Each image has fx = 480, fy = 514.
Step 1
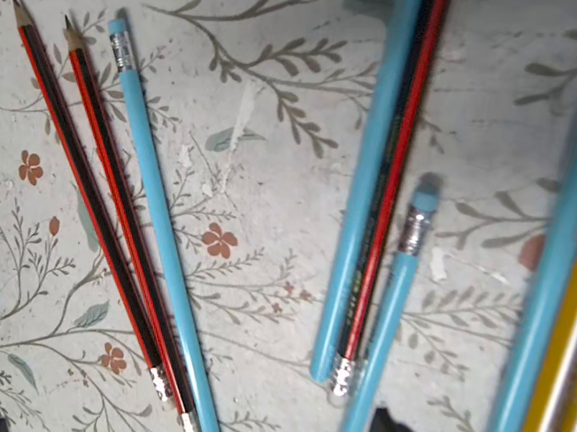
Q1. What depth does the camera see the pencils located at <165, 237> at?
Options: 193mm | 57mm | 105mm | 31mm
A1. 193mm

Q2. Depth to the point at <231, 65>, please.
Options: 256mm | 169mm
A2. 169mm

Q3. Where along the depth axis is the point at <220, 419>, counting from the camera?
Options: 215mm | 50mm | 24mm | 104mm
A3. 215mm

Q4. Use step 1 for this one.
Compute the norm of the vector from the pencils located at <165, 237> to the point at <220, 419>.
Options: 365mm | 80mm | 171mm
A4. 80mm

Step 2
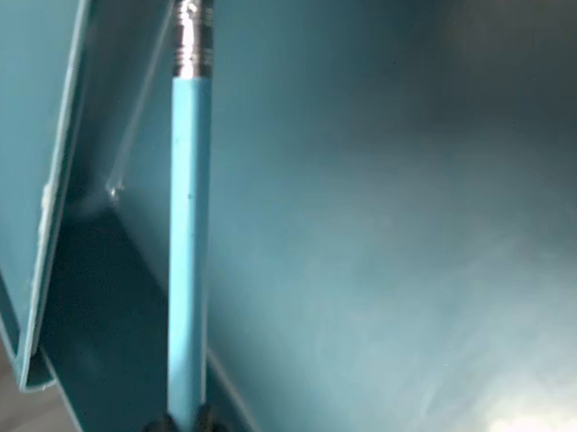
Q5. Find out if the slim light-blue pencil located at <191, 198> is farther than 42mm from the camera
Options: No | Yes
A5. Yes

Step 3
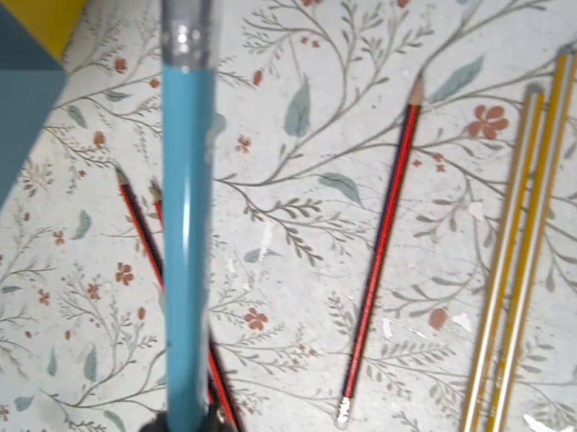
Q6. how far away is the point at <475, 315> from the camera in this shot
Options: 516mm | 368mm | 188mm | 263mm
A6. 263mm

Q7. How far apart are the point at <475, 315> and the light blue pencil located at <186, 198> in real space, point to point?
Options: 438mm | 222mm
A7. 222mm

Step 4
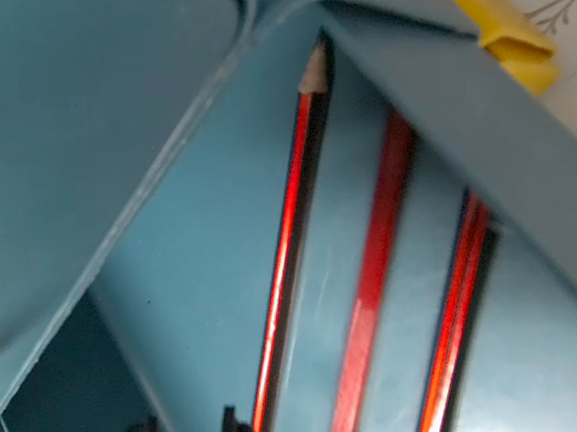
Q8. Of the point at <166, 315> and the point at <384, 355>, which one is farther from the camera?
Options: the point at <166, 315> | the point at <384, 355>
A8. the point at <166, 315>

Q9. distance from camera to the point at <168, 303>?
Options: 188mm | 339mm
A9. 188mm

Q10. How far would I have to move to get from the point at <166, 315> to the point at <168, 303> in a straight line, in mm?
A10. 6mm

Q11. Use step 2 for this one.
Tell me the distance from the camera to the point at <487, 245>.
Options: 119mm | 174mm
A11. 119mm

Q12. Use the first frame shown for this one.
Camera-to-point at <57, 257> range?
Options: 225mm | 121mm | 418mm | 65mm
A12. 225mm

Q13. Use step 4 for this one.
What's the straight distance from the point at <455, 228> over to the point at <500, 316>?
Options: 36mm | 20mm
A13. 20mm

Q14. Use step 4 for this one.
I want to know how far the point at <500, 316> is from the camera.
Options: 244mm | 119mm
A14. 119mm

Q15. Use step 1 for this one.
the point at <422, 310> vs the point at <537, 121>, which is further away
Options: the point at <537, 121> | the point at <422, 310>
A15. the point at <422, 310>

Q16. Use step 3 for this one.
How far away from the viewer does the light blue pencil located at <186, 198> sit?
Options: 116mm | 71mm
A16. 71mm

